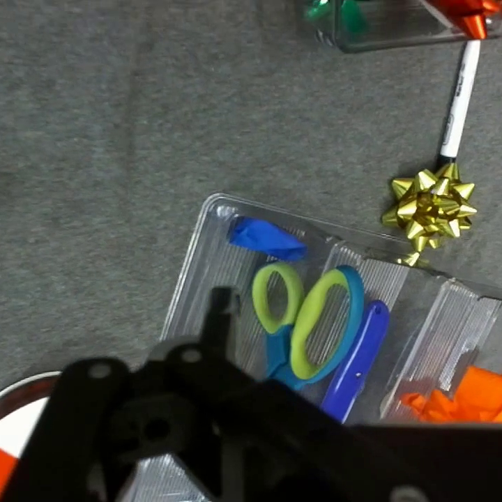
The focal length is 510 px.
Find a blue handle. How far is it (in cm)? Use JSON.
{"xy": [346, 384], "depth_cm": 38.7}
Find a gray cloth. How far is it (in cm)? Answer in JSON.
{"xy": [51, 119], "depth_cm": 26.5}
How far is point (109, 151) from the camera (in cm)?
28.5
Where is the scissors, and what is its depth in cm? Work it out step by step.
Location: (293, 370)
Edge pixels: (260, 324), (357, 330)
Apparent size = √((357 - 260)² + (330 - 324)²) = 97 px
Actual size ≈ 6.7 cm
Depth = focal length · actual size / apparent size = 510 · 6.7 / 97 = 35.2 cm
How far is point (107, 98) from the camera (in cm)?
27.4
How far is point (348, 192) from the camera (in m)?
0.386
